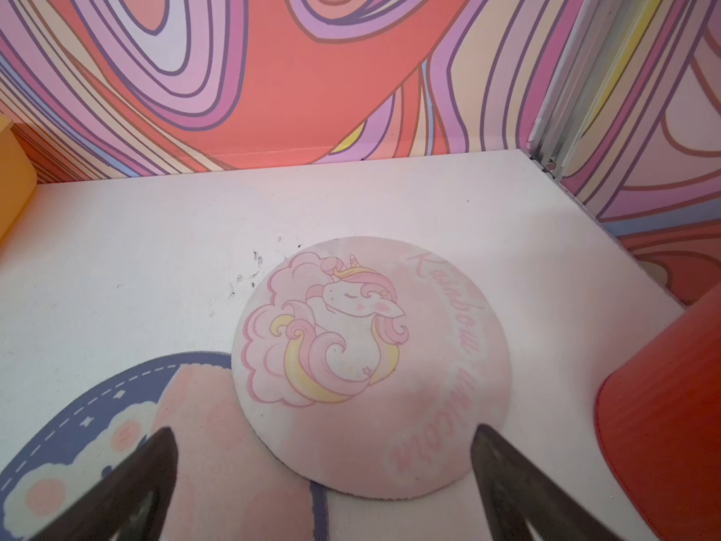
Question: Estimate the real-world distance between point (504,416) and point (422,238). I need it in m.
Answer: Around 0.146 metres.

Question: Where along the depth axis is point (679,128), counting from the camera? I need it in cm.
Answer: That's 29.4 centimetres.

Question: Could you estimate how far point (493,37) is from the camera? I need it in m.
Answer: Its depth is about 0.346 metres.

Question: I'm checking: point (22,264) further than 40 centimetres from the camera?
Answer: nope

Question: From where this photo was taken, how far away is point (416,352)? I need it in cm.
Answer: I'd estimate 20.0 centimetres.

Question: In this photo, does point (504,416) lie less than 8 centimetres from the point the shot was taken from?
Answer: nope

